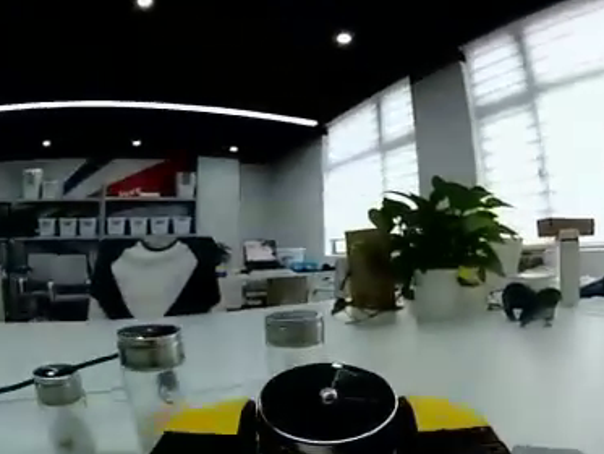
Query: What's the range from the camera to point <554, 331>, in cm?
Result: Looks like 52.4 centimeters.
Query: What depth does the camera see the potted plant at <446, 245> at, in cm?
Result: I'd say 77.8 centimeters.
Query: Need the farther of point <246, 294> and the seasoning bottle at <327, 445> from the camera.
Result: Point <246, 294> is farther.
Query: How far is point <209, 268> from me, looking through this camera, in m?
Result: Roughly 1.094 meters.
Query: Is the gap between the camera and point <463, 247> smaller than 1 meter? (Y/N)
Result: Y
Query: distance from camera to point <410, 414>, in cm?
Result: The depth is 8.9 centimeters.
